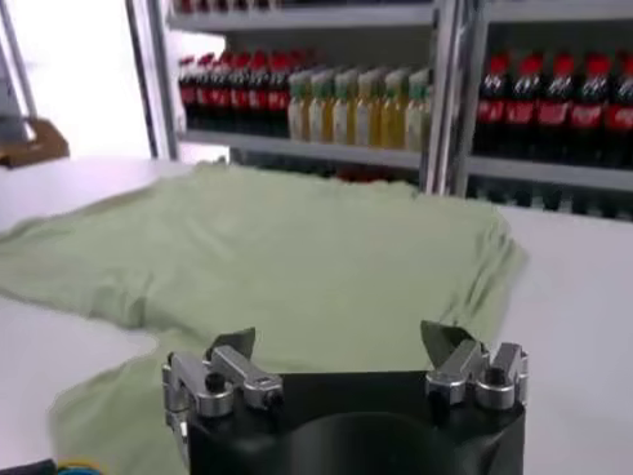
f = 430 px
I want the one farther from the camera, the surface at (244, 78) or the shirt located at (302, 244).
The surface at (244, 78)
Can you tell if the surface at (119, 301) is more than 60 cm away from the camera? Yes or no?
No
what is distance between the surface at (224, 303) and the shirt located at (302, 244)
Roughly 9.6 cm
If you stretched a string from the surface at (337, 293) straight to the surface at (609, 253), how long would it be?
Roughly 23.0 cm
